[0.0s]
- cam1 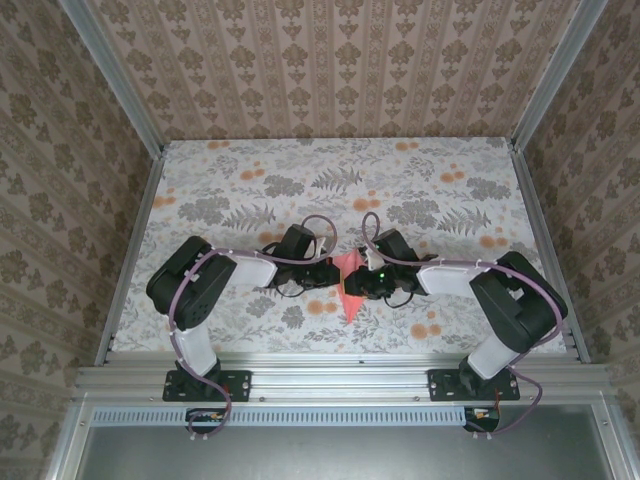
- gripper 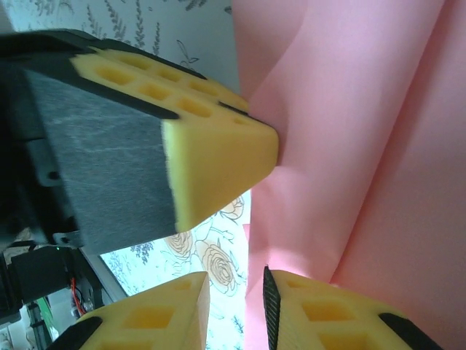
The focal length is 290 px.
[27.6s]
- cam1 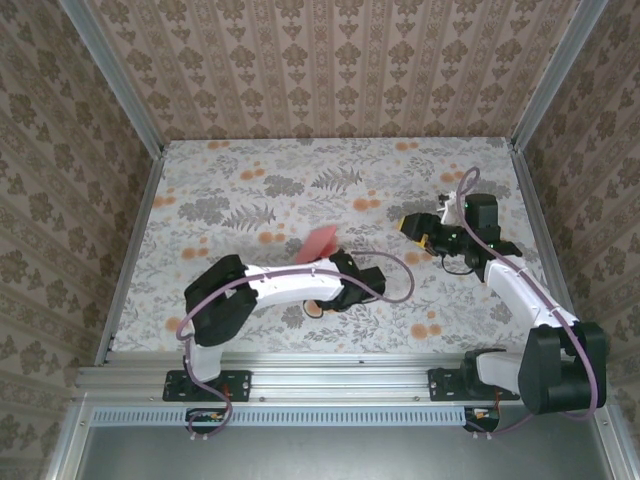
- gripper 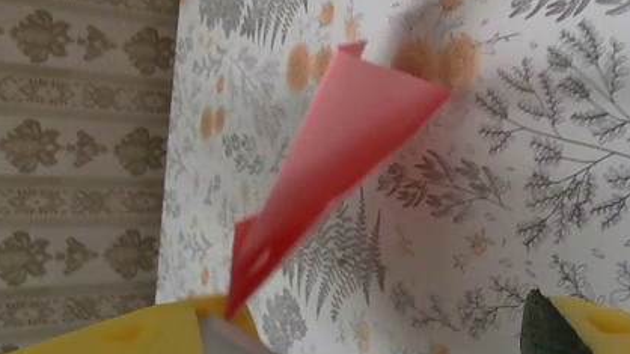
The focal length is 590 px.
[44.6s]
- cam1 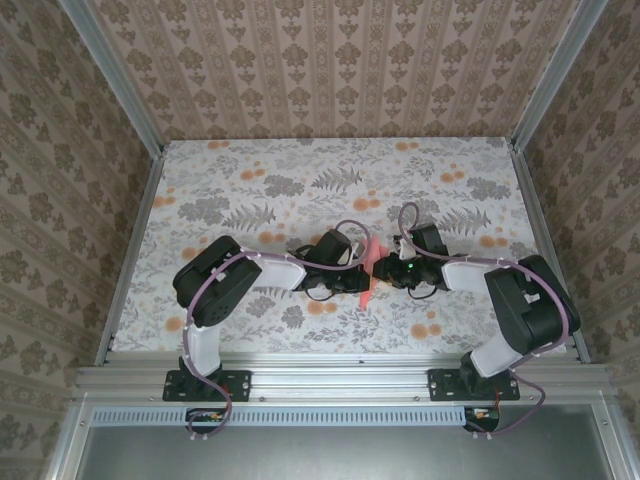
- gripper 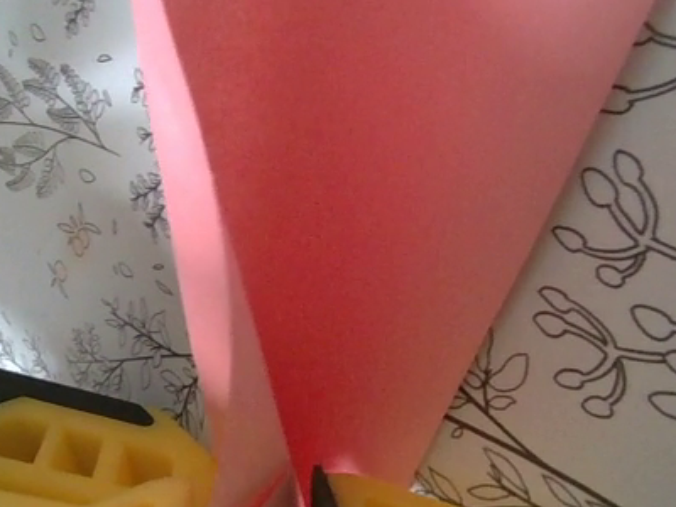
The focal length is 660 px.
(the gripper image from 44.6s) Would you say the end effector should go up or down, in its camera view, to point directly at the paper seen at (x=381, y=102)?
up

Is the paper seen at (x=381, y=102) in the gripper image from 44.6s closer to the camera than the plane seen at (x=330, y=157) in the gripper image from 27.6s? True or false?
True.

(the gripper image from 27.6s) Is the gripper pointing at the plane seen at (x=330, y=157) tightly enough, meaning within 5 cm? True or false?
False.

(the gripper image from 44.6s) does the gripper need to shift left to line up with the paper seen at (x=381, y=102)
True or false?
False.

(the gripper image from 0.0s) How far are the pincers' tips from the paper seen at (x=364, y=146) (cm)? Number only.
5.8

